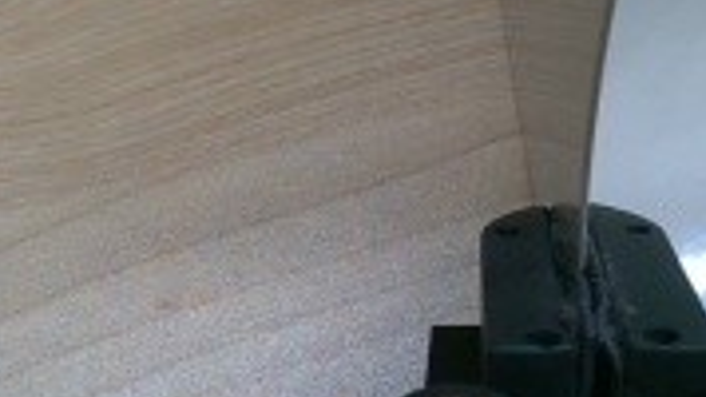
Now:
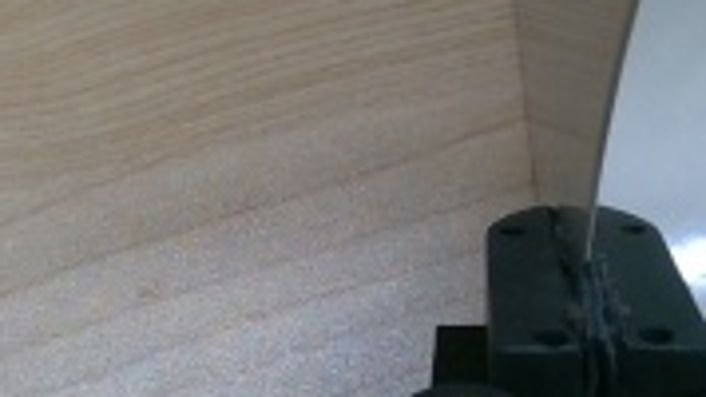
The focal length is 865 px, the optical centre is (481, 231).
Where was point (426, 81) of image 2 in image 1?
[440, 90]
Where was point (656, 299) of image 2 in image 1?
on the gripper
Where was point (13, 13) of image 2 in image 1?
[37, 32]
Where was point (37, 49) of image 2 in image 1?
[59, 66]
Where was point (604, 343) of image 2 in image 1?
on the gripper
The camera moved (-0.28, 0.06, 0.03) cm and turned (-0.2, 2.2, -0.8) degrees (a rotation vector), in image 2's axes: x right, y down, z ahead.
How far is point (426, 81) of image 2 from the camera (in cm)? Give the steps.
In image 1: (440, 90)
Lens distortion: small
Without the rotation = (440, 90) rotated by (0.2, -2.2, 0.8) degrees = (409, 86)
Shift in x = 409 - 426 = -17 px
Pixels from centre = 409 - 481 = -72 px
Depth = (focal length · move right - pixels from centre · move ahead) / shift = (865 · (-0.28) - (-72) · 0.03) / (-17) = (-242.2 - (-2.16)) / (-17) = -240.04 / (-17) = 14.1 cm
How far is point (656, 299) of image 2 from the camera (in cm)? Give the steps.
In image 1: it moves with the camera, so can't triangulate
Depth ≈ 8.2 cm
